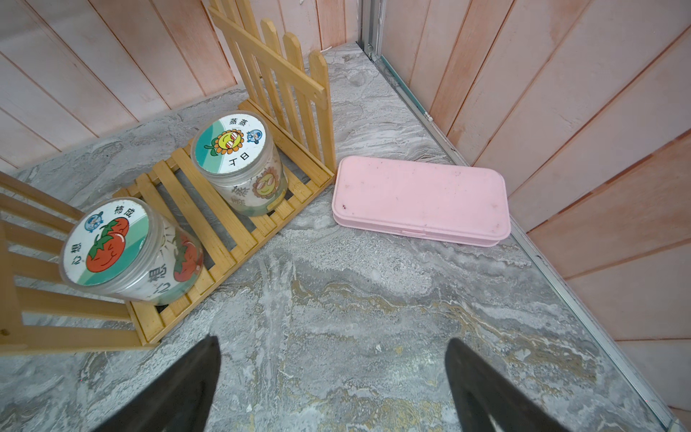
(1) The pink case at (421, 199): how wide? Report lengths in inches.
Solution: 3.6
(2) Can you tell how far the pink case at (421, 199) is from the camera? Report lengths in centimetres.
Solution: 29.1
